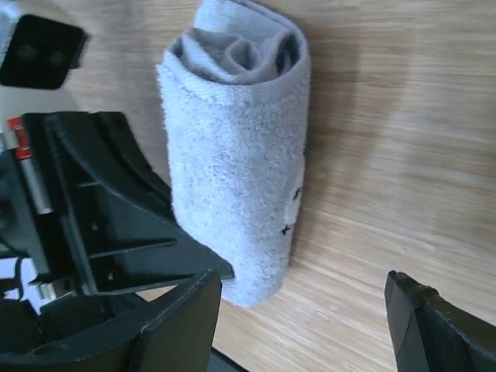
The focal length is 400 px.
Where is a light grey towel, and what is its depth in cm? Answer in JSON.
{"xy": [233, 76], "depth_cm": 14.9}
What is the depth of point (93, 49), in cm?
29.6
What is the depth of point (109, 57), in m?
0.29
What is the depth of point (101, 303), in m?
0.47
